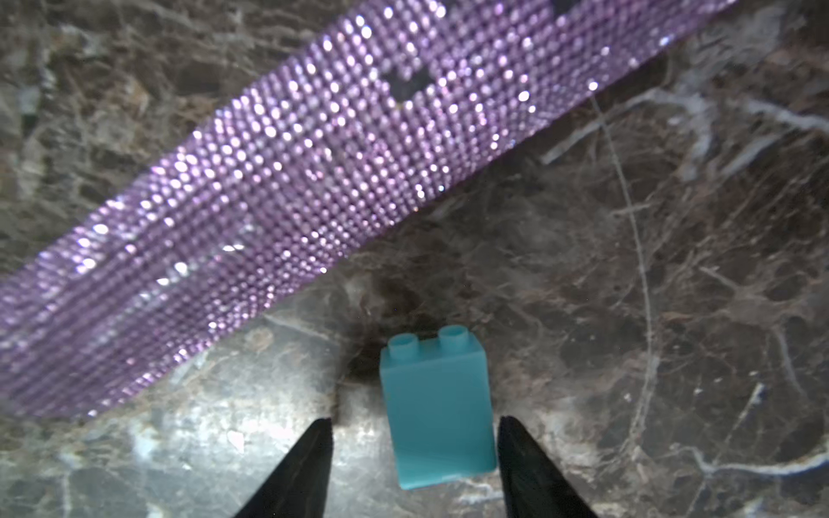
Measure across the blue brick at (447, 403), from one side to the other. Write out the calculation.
Real span ~ 3.1 cm
Edge pixels: (388, 414), (489, 397)
Span in pixels = sqrt((489 - 388)**2 + (414 - 397)**2) = 102 px
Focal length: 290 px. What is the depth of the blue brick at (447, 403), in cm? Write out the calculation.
Depth = focal length * real span / span in pixels = 290 * 3.1 / 102 = 8.8 cm
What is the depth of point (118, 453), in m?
0.100
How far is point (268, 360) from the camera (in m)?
0.099
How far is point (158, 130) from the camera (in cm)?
8.5
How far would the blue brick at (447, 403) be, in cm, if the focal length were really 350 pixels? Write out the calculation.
Depth = focal length * real span / span in pixels = 350 * 3.1 / 102 = 10.6 cm
